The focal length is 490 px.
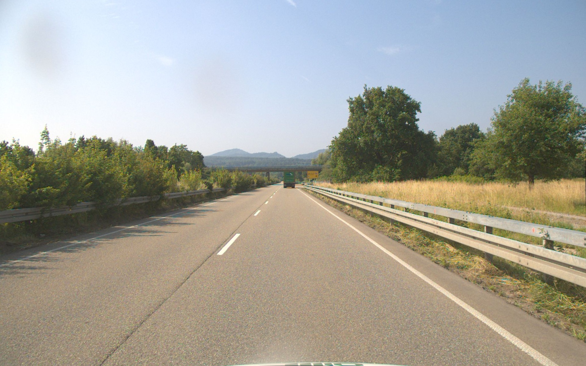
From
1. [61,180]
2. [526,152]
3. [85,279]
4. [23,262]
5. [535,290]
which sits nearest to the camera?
[535,290]

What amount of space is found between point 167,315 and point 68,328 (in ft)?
3.45

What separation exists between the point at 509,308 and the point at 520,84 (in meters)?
32.7

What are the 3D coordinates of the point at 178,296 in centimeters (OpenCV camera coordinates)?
(-159, 149, 658)

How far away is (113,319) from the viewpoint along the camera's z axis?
5.54 meters

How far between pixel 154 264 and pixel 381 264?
13.9 ft

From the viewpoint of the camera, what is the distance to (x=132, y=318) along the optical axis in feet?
18.3

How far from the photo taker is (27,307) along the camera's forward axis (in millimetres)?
6056

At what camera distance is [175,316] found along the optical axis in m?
5.68

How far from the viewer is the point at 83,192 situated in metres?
15.4

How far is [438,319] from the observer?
5.68 metres

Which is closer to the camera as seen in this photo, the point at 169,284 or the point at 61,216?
the point at 169,284

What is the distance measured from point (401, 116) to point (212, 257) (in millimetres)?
71475

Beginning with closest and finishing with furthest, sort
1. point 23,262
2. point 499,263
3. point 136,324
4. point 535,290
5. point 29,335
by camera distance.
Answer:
1. point 29,335
2. point 136,324
3. point 535,290
4. point 499,263
5. point 23,262

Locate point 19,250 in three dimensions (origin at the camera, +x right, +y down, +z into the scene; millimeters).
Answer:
(-6639, 1608, 11744)

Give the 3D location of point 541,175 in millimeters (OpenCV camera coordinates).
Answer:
(15852, -292, 32089)

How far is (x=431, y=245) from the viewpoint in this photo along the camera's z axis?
40.8 feet

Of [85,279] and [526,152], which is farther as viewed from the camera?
[526,152]

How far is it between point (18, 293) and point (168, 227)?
9.52 m

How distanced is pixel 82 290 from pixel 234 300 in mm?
2297

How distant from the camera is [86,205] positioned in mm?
16614

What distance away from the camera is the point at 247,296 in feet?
22.1

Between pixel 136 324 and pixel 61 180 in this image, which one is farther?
pixel 61 180
